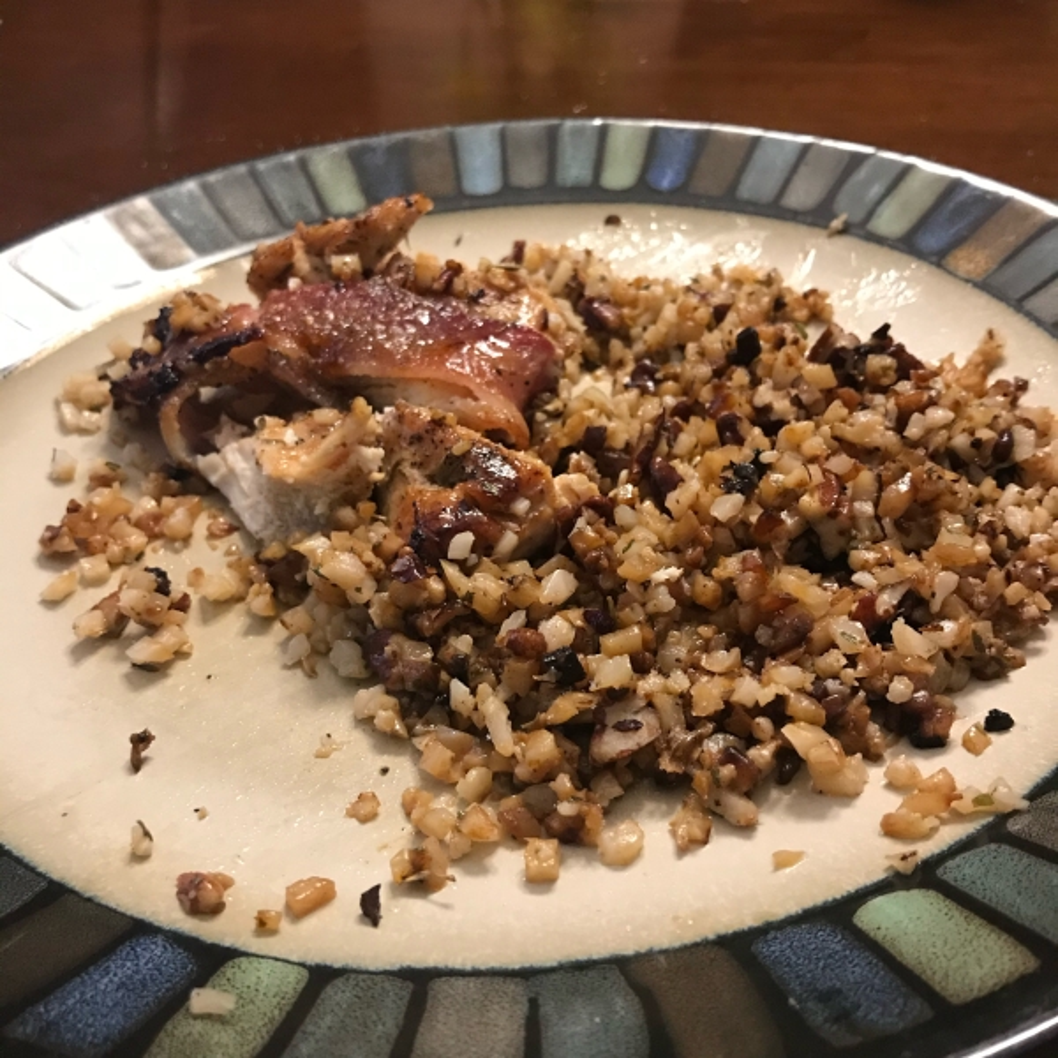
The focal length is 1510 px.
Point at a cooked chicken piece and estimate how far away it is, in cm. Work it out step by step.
Location: (348, 358)
Edges: (111, 387), (556, 355)
Span in pixels = √((556 − 111)² + (387 − 355)²) = 446 px
True span ≈ 9.8 cm
Distance from the camera = focal length × true span ÷ span in pixels = 1510 × 9.8 ÷ 446 = 33.2 cm
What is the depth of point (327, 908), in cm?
25.7
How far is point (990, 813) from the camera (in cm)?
25.5
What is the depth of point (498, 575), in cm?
29.1
